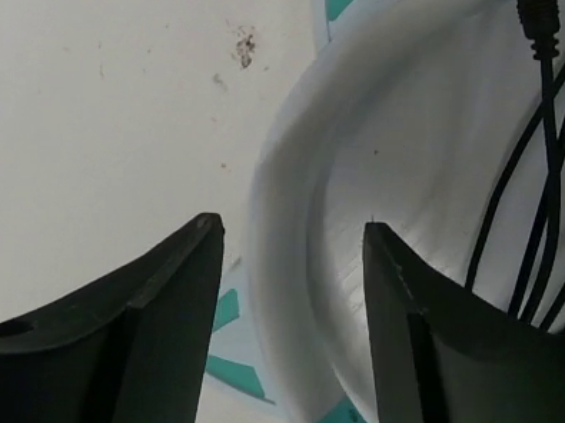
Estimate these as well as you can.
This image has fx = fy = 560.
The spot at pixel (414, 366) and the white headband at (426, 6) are 10.0 centimeters apart.
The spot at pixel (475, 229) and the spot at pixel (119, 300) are 12.0 centimeters apart.
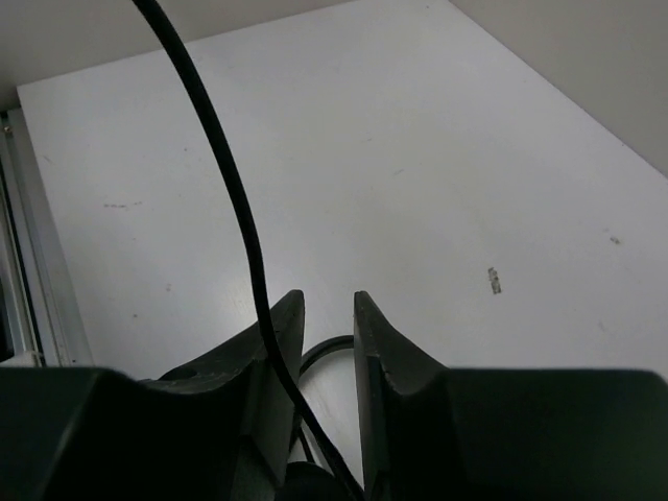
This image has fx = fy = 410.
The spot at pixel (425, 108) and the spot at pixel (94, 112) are 44.2 centimeters apart.
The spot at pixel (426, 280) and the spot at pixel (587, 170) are 28.4 centimeters apart.
